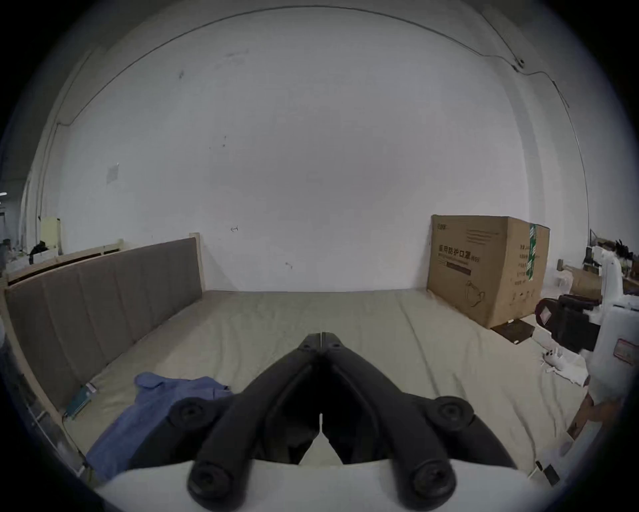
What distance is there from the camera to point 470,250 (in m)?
0.757

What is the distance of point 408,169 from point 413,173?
0.135ft

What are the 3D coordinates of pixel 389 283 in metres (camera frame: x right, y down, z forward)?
(0.452, 0.174, 1.162)

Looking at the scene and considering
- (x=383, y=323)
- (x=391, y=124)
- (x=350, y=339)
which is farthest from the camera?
(x=391, y=124)

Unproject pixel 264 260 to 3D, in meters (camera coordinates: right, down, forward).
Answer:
(-0.334, 0.022, 1.103)

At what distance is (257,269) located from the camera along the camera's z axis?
111.2 cm

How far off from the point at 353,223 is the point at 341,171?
1.019 ft

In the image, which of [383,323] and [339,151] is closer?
[383,323]

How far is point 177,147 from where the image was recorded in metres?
0.930

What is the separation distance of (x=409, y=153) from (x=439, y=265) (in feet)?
2.399

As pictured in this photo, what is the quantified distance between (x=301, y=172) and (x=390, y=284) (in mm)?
876

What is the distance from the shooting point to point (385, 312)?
0.841 m

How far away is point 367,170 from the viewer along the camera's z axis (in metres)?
1.028

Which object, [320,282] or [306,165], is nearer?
[306,165]

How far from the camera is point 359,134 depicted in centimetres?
97.9

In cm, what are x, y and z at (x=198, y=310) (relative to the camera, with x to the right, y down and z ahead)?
(-61.3, 27.0, 81.2)

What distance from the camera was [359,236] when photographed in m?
1.099

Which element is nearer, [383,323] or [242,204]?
[383,323]

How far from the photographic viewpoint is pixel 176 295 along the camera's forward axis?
0.783m

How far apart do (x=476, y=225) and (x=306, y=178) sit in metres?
0.940

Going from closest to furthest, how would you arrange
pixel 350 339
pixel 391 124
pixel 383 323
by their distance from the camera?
pixel 350 339, pixel 383 323, pixel 391 124

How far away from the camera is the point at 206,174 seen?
3.240ft

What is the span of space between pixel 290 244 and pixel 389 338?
735 millimetres
